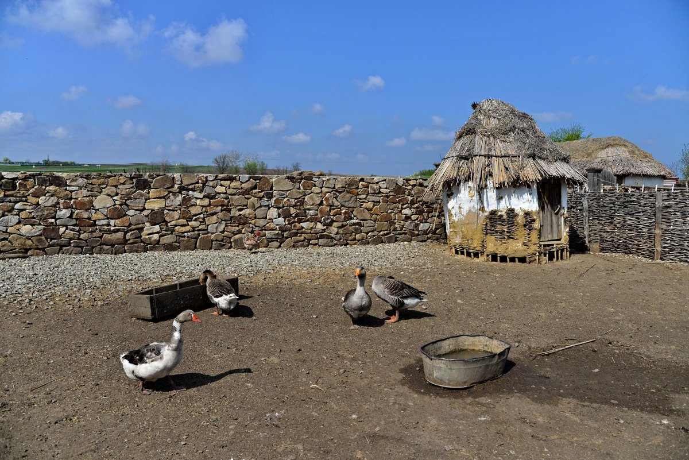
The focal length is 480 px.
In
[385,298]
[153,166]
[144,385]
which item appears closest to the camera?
[144,385]

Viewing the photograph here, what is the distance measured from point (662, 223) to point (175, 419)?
1241 cm

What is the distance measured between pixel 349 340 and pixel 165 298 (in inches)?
116

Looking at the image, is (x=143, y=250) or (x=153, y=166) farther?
(x=153, y=166)

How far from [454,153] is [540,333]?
6.81 m

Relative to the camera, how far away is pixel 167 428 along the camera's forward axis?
4.41m

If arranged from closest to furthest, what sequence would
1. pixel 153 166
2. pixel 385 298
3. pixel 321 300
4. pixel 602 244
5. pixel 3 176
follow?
pixel 385 298 < pixel 321 300 < pixel 3 176 < pixel 602 244 < pixel 153 166

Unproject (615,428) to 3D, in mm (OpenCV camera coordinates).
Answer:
(2466, 1806, 4352)

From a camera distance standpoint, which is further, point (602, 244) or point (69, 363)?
point (602, 244)

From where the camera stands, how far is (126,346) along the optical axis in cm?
641

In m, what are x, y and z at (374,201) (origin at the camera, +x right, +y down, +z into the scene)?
(0.91, -0.85, 14.50)

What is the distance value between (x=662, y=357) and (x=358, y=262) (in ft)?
23.2

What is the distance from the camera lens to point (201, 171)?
19.5 meters

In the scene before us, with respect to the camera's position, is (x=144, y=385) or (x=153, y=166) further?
(x=153, y=166)

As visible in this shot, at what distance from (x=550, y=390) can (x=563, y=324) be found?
262 centimetres

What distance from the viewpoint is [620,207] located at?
43.1ft

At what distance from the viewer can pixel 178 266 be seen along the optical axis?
10.9 metres

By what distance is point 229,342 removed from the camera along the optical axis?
663 cm

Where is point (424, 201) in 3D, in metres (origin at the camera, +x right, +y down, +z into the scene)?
(2.50, -0.90, 14.97)

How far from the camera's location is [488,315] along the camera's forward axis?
7.99 metres

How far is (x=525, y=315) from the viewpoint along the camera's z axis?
7.97m

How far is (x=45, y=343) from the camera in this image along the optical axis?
20.9 ft

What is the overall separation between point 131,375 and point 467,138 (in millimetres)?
10351
